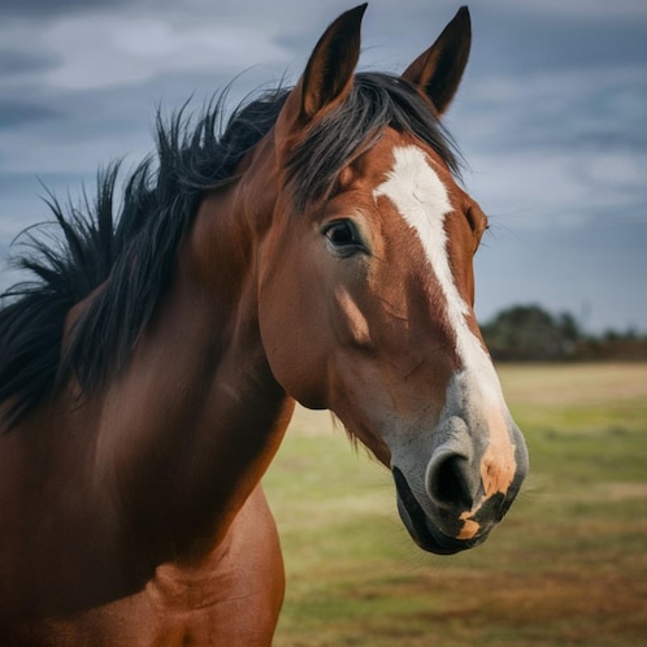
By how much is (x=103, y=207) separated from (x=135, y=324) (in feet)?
2.17

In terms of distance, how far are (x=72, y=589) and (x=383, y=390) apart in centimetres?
124

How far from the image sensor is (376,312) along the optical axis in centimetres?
241

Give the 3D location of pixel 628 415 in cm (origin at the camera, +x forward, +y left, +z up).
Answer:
(2832, -883, -265)

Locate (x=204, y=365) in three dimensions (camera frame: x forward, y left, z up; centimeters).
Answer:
(287, 35, -12)

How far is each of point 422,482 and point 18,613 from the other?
4.70 ft

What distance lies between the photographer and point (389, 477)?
301 centimetres

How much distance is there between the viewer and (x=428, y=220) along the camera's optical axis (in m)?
2.44

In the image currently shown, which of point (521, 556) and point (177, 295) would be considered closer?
point (177, 295)

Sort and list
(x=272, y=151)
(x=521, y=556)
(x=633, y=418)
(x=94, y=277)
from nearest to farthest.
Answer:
(x=272, y=151), (x=94, y=277), (x=521, y=556), (x=633, y=418)

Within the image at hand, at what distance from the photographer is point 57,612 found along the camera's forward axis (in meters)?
2.93

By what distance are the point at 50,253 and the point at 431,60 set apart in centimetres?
157

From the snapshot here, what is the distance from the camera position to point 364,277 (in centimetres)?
243

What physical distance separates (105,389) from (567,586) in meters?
8.30

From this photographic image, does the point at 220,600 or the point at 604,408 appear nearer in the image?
the point at 220,600

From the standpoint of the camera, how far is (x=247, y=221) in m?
2.79

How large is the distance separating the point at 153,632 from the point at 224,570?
29 centimetres

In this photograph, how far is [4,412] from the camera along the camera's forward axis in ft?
10.8

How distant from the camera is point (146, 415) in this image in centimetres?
294

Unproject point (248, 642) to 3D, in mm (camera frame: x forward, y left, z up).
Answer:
(3158, 241, -1030)

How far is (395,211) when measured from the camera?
2445 mm

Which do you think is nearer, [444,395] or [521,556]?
[444,395]

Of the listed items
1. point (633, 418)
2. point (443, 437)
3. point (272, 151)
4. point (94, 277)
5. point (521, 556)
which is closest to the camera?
point (443, 437)
